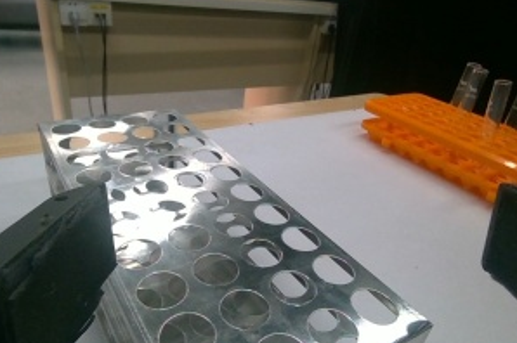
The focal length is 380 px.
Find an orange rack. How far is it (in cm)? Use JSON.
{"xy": [436, 134], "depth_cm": 41.7}
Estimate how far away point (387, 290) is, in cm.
16.3
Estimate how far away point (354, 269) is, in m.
0.171
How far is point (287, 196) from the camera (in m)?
0.356
